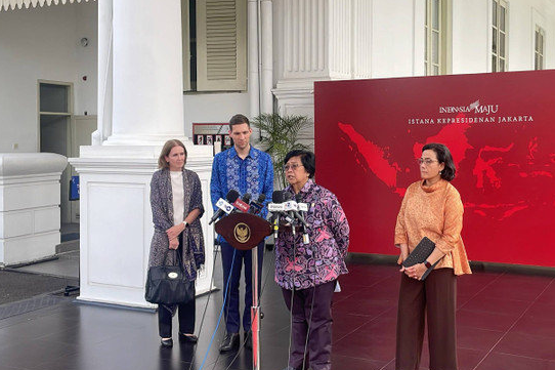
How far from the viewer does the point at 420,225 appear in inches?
162

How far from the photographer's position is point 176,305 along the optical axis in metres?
5.25

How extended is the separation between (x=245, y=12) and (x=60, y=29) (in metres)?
4.45

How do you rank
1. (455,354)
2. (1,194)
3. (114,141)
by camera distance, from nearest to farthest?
(455,354) → (114,141) → (1,194)

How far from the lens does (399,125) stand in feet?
26.4

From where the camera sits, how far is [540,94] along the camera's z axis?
7366mm

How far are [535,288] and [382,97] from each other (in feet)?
8.31

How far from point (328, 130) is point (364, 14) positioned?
6.74 ft

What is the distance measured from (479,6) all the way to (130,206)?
32.0 ft

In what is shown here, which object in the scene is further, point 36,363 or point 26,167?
point 26,167

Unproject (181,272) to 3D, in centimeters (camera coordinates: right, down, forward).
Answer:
(-63, 58, 503)

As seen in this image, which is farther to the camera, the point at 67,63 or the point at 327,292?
the point at 67,63

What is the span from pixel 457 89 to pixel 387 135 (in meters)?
0.90

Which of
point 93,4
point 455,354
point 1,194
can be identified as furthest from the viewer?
point 93,4

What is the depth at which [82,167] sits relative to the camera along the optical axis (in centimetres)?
654

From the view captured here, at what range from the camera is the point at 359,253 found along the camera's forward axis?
8.82 metres

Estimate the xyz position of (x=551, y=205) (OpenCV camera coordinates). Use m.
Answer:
(2.72, 0.20, 7.47)

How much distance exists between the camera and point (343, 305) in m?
6.31

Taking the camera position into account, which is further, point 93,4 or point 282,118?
point 93,4

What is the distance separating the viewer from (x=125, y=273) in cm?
639

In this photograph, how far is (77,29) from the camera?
1276 cm

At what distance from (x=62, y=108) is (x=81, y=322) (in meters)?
7.48

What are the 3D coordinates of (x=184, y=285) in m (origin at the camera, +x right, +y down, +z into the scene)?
(-0.61, 0.66, 4.97)
